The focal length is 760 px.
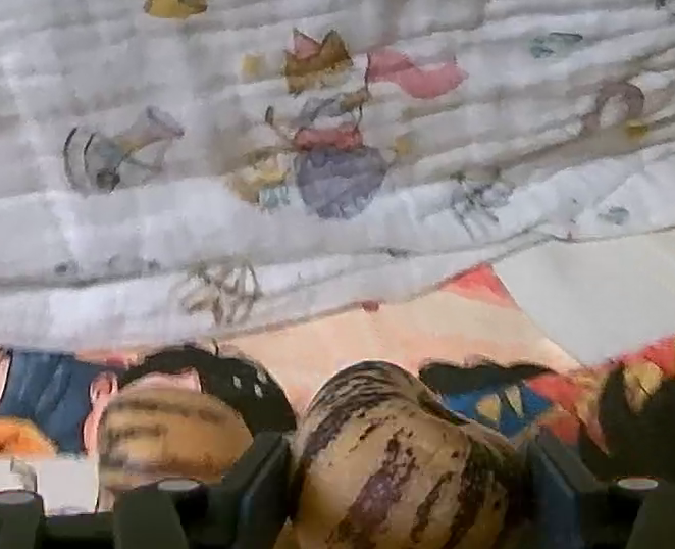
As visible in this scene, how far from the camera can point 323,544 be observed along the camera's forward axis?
13.4 cm

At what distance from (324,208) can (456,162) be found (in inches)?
2.34

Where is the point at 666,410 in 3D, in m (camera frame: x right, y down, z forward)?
(0.121, 0.051, 0.257)

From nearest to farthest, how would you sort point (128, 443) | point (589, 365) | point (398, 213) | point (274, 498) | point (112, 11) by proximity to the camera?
1. point (274, 498)
2. point (128, 443)
3. point (112, 11)
4. point (589, 365)
5. point (398, 213)

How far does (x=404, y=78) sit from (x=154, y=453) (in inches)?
6.50

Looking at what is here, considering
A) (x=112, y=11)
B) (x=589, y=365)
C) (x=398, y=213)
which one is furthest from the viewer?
(x=398, y=213)

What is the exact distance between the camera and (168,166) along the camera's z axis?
27.4 centimetres

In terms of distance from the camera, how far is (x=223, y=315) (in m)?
0.296

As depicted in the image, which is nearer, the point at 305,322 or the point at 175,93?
the point at 175,93

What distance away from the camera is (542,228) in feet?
1.119

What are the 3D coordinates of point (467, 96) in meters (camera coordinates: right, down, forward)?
(0.052, -0.071, 0.294)

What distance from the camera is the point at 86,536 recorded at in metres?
0.095

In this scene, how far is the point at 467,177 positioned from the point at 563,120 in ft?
0.163

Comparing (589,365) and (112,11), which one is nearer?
(112,11)

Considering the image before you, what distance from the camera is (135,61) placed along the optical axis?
24.8cm

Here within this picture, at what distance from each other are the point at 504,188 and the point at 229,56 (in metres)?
0.139

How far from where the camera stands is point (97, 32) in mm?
238

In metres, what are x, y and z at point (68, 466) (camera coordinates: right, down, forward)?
(-0.097, 0.068, 0.253)

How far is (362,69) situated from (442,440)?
0.577ft

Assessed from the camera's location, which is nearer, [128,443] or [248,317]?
[128,443]

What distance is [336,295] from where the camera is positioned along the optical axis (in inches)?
12.26

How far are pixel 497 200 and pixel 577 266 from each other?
0.050m

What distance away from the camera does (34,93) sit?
24.5cm
